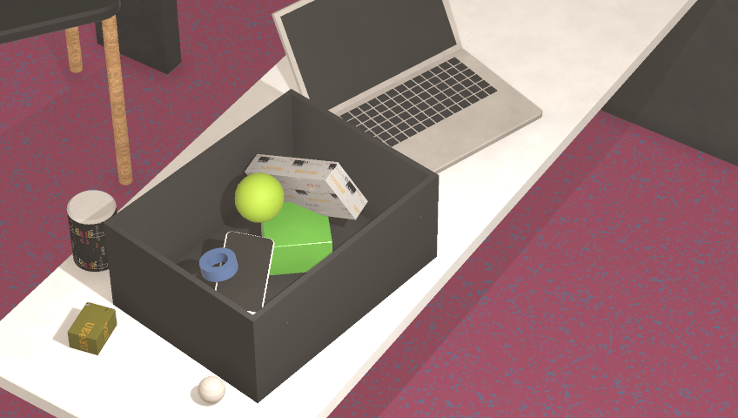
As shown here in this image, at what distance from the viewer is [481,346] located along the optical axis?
13.699 ft

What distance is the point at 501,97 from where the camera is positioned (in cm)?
365.6

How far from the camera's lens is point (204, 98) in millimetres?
4697

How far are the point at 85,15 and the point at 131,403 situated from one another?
1.197 metres

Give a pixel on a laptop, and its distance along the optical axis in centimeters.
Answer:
(400, 77), 368.9 centimeters

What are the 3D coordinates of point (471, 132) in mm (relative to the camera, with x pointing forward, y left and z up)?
(3591, -166, 124)

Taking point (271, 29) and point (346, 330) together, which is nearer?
point (346, 330)

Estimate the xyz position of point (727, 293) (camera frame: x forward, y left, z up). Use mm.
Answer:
(4276, -692, -162)

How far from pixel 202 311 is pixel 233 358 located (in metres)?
0.081

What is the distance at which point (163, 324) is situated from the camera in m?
3.253

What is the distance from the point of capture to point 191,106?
184.21 inches

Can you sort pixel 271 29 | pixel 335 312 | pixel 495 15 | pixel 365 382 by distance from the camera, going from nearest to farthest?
pixel 335 312 < pixel 495 15 < pixel 365 382 < pixel 271 29

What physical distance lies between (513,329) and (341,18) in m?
0.861

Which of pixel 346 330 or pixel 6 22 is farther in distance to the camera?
pixel 6 22

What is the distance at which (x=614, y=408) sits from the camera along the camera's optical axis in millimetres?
4061

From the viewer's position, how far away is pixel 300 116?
11.267 feet

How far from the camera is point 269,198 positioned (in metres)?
3.317

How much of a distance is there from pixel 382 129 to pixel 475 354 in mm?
715
